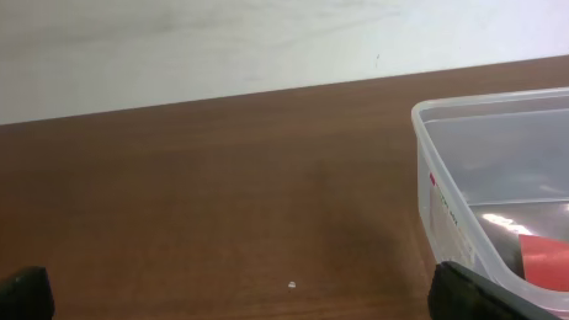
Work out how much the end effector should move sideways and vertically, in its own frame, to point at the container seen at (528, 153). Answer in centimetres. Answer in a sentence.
To center the container seen at (528, 153) on the tool axis, the gripper moves 22.4 centimetres right and 7.2 centimetres down.
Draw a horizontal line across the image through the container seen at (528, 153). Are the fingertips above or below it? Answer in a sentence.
In the image, the fingertips are below the container seen at (528, 153).
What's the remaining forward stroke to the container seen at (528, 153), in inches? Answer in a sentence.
In the pointing direction, the distance still to close between the jaws and the container seen at (528, 153) is 8.1 inches.
